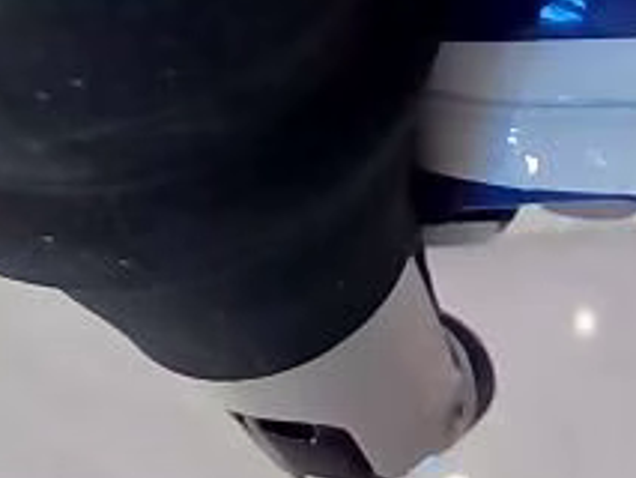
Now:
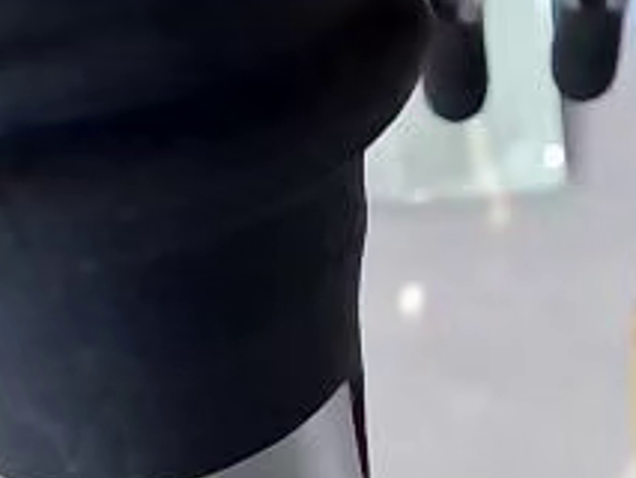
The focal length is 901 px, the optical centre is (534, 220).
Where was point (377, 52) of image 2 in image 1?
on the gripper
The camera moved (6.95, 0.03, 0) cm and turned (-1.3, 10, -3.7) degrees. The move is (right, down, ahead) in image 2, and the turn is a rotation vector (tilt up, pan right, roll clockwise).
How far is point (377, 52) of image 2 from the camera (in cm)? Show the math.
Match in image 1: it moves with the camera, so can't triangulate
Depth by eye ≈ 5.9 cm
